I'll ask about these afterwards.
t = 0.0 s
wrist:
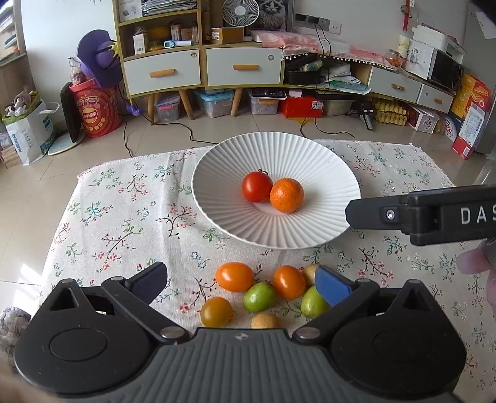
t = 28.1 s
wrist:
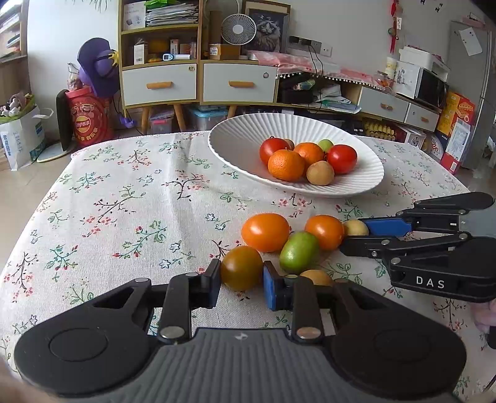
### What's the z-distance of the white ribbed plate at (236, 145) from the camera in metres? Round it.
about 0.27 m

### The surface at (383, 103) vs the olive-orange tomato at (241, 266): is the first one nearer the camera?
no

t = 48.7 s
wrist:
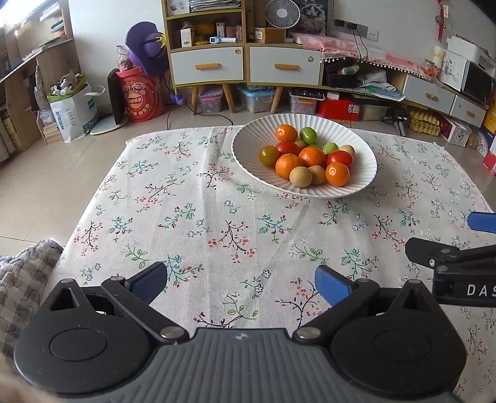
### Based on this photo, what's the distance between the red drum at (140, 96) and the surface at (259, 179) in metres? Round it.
about 1.19 m

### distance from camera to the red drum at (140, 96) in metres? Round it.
about 1.09 m

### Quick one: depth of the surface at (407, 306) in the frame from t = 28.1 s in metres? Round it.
about 0.14 m

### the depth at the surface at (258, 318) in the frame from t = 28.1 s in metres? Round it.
about 0.14 m

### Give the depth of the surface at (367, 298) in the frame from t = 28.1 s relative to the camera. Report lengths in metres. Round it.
about 0.08 m

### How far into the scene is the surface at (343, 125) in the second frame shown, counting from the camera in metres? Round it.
about 1.26 m

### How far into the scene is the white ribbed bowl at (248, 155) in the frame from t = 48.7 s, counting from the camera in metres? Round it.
about 0.31 m

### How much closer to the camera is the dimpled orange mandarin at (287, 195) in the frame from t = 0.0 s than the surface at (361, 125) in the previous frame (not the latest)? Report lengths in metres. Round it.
0.96 m

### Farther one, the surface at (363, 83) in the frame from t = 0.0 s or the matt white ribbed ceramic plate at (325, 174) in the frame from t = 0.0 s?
the surface at (363, 83) in the frame from t = 0.0 s

